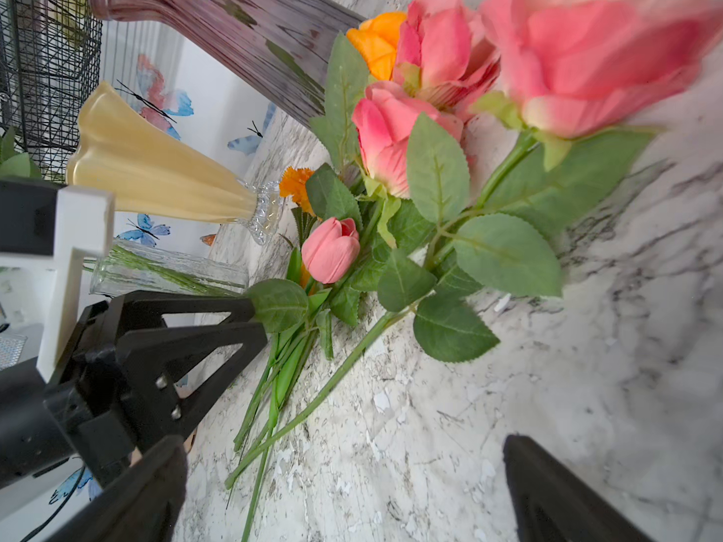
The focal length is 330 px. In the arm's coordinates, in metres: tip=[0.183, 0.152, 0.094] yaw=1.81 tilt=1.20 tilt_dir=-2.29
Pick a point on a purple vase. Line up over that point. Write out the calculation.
Purple vase: at (260, 21)
Spot straight below the gripper: (520, 448)
Offset right in the picture ≈ -0.083 m
Offset up in the picture ≈ 0.272 m
Picture right, in the arm's axes = (cos(yaw), sin(yaw)) = (cos(1.81), sin(1.81)) = (-0.237, 0.972)
Picture up, in the arm's axes = (-sin(yaw), cos(yaw)) = (-0.972, -0.237)
Move = offset right × picture right + offset up × picture up = -0.083 × (-0.237, 0.972) + 0.272 × (-0.972, -0.237) = (-0.245, -0.145) m
Target = tip + move = (0.183, 0.152) + (-0.245, -0.145) = (-0.062, 0.007) m
Distance to move = √((-0.245)² + (-0.145)²) = 0.285 m
Lined up before moving (within 0.02 m)? 0.285 ≥ 0.02, so no
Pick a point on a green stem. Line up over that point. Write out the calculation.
Green stem: at (302, 415)
Spot straight below the gripper: (520, 448)
Offset right in the picture ≈ -0.196 m
Offset up in the picture ≈ 0.014 m
Picture right, in the arm's axes = (cos(yaw), sin(yaw)) = (cos(1.81), sin(1.81)) = (-0.237, 0.972)
Picture up, in the arm's axes = (-sin(yaw), cos(yaw)) = (-0.972, -0.237)
Move = offset right × picture right + offset up × picture up = -0.196 × (-0.237, 0.972) + 0.014 × (-0.972, -0.237) = (0.033, -0.194) m
Target = tip + move = (0.183, 0.152) + (0.033, -0.194) = (0.216, -0.042) m
Distance to move = √(0.033² + (-0.194)²) = 0.197 m
Lined up before moving (within 0.02 m)? 0.197 ≥ 0.02, so no
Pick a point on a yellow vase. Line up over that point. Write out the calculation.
Yellow vase: at (164, 180)
Spot straight below the gripper: (520, 448)
Offset right in the picture ≈ -0.278 m
Offset up in the picture ≈ 0.242 m
Picture right, in the arm's axes = (cos(yaw), sin(yaw)) = (cos(1.81), sin(1.81)) = (-0.237, 0.972)
Picture up, in the arm's axes = (-sin(yaw), cos(yaw)) = (-0.972, -0.237)
Move = offset right × picture right + offset up × picture up = -0.278 × (-0.237, 0.972) + 0.242 × (-0.972, -0.237) = (-0.169, -0.328) m
Target = tip + move = (0.183, 0.152) + (-0.169, -0.328) = (0.014, -0.176) m
Distance to move = √((-0.169)² + (-0.328)²) = 0.369 m
Lined up before moving (within 0.02 m)? 0.369 ≥ 0.02, so no
